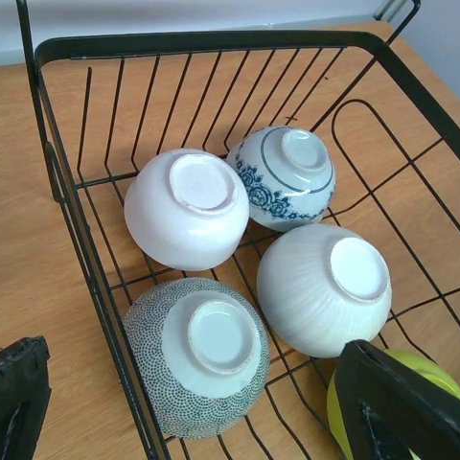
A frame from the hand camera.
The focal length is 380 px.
Operator: Does the smooth white bowl at x=324, y=287 appear somewhere other than left of the photo's centre?
Options: no | yes
Robot: yes
Operator: If you ran np.fliplr on the photo, which side would the smooth white bowl at x=324, y=287 appear on, right or left?
Options: right | left
Robot: left
